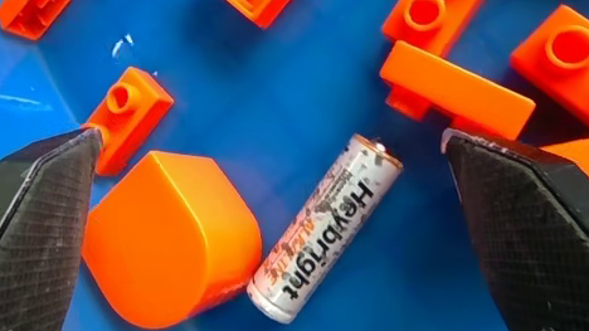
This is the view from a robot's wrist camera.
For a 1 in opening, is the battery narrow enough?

Yes

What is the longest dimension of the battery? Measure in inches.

2

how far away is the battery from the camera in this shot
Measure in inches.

5

